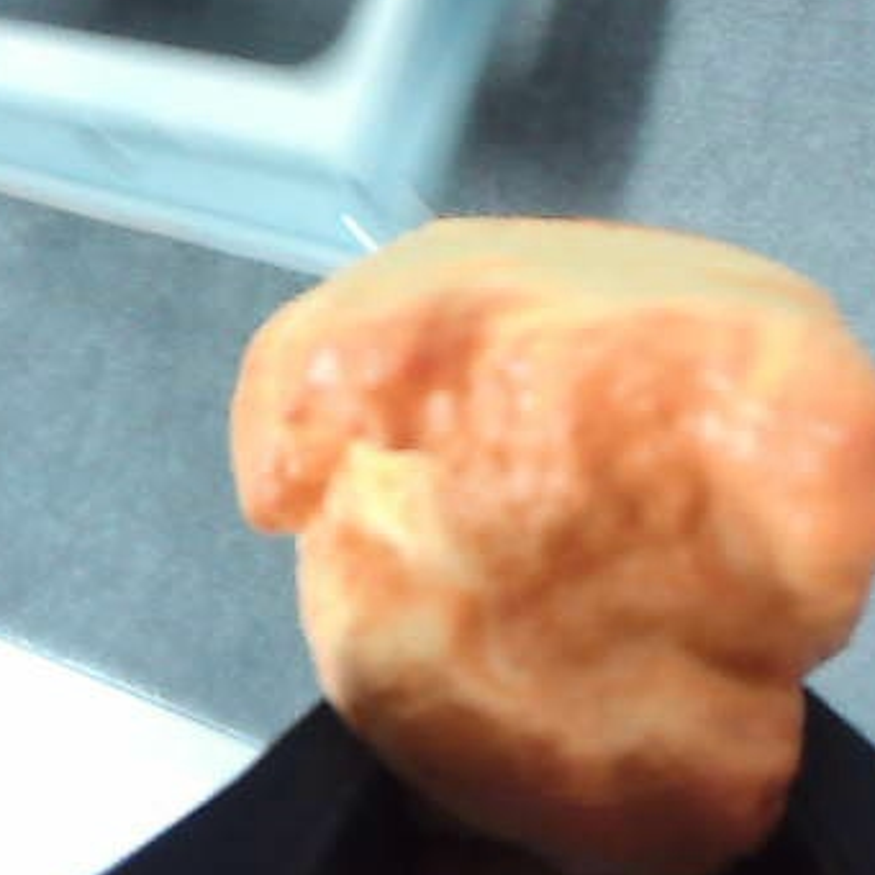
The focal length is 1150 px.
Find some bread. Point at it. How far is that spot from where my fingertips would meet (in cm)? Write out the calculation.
Where the fingertips would meet: at (571, 643), depth: about 12.3 cm
Bread: at (581, 550), depth: about 7.4 cm
Ahead = object depth - fingertip depth = 7.4 - 12.3 = -4.9 cm
Right of the fingertips: about 0.0 cm
Down from the fingertips: about -1.8 cm
Total distance = sqrt(ahead^2 + right^2 + down^2) = sqrt((-4.9)^2 + 0.0^2 + (-1.8)^2) = 5.2 cm
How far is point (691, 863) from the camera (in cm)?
7.6
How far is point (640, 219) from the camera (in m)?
0.302
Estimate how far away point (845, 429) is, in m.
0.074
